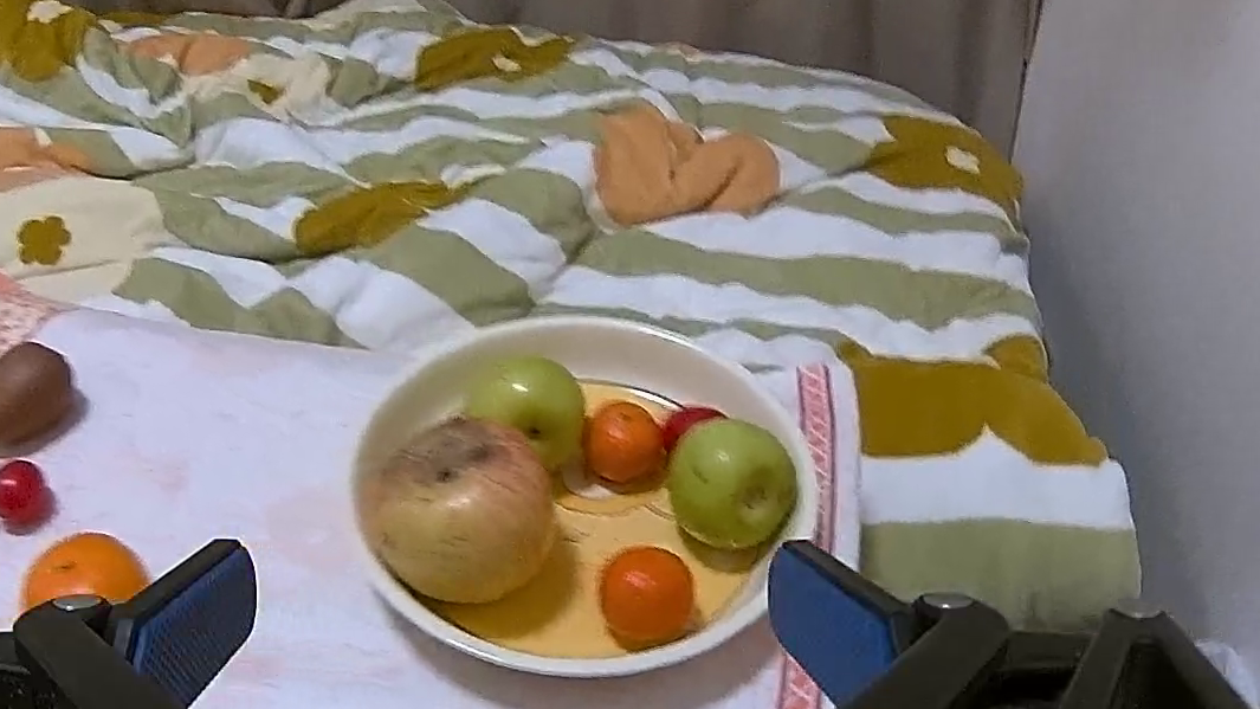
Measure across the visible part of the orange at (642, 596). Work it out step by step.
Real size ≈ 3.6 cm
Edge pixels: (599, 596), (693, 596)
Size in the image = 693 − 599 = 94 px
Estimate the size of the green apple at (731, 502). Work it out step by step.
Real size ≈ 5.3 cm
Edge pixels: (731, 419), (731, 549)
Size in the image = 549 − 419 = 130 px
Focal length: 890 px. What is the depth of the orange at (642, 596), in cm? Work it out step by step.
Distance from the camera = focal length × real size ÷ size in the image = 890 × 3.6 ÷ 94 = 34.1 cm
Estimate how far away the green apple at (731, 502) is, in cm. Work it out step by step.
Distance from the camera = focal length × real size ÷ size in the image = 890 × 5.3 ÷ 130 = 36.3 cm
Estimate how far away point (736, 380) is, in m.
0.408
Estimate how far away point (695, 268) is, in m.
0.870
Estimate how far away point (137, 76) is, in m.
1.143
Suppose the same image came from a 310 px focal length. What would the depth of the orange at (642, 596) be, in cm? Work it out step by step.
Distance from the camera = focal length × real size ÷ size in the image = 310 × 3.6 ÷ 94 = 11.9 cm
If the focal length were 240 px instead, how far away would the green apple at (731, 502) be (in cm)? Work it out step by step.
Distance from the camera = focal length × real size ÷ size in the image = 240 × 5.3 ÷ 130 = 9.8 cm
